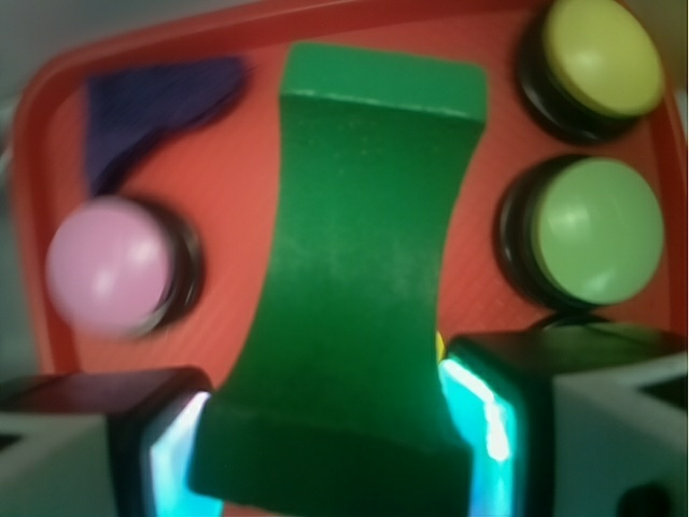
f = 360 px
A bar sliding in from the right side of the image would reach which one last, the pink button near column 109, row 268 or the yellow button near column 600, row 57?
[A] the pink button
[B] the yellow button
[A] the pink button
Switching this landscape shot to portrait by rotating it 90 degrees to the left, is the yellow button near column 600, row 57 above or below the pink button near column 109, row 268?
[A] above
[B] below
[A] above
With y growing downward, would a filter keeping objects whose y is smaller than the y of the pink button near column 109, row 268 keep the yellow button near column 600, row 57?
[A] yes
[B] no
[A] yes
